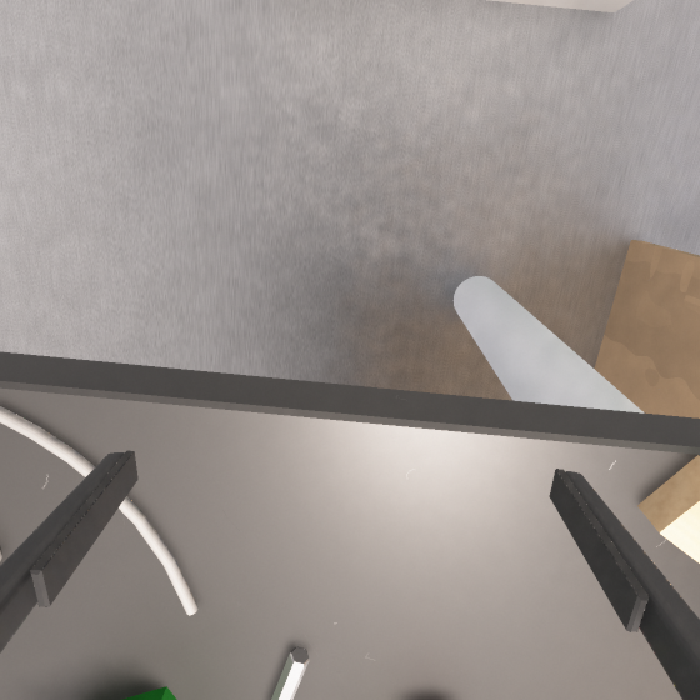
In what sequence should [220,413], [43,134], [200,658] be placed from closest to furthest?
[220,413] → [200,658] → [43,134]

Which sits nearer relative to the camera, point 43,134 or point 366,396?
point 366,396

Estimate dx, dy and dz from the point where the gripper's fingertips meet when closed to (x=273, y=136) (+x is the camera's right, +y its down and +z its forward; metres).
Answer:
(-0.132, -0.399, 0.733)

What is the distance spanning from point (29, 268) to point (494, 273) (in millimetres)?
888

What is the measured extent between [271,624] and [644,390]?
2.595ft

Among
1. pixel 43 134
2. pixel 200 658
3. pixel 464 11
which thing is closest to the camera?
pixel 200 658

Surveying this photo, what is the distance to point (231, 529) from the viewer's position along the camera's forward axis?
0.199m

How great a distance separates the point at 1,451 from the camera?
7.48 inches

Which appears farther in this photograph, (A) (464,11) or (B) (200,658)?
(A) (464,11)

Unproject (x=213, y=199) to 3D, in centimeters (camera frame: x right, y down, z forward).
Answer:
(-24.8, -27.3, 89.0)

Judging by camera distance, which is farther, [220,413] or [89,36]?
[89,36]

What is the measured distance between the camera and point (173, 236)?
36.04 inches

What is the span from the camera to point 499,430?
0.597 feet

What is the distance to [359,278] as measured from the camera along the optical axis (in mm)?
932

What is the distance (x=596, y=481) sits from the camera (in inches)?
7.34

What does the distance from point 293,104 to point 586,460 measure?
816mm

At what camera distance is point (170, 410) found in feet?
0.596

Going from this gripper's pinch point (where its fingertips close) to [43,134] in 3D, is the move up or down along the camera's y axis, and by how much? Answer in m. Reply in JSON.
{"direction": "up", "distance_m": 0.408}

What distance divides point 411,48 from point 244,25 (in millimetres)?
274

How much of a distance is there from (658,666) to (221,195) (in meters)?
0.872

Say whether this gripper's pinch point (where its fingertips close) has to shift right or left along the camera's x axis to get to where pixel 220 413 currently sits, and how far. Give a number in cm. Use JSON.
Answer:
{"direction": "left", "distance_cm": 4.6}

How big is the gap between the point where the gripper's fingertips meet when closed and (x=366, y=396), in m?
0.081

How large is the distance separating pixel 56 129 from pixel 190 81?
25.5 cm

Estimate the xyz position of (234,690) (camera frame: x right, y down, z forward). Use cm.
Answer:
(-5.5, 16.1, 23.2)

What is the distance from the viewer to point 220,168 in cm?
87.1

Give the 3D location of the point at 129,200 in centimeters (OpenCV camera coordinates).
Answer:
(-40.2, -27.2, 89.5)

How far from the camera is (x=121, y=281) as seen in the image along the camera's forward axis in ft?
3.111
